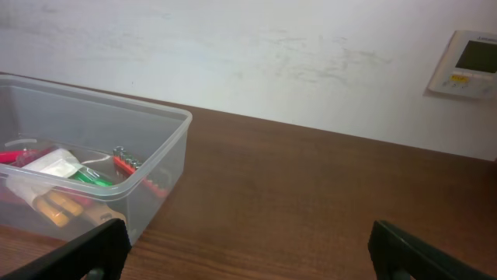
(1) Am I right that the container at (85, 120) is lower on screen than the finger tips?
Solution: no
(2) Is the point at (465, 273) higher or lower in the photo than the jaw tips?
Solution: lower
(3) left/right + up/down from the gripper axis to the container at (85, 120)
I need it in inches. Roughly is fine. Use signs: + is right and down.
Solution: [-10, 3]
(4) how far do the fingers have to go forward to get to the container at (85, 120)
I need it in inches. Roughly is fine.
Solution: 12
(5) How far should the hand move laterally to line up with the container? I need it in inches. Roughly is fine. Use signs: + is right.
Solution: -10
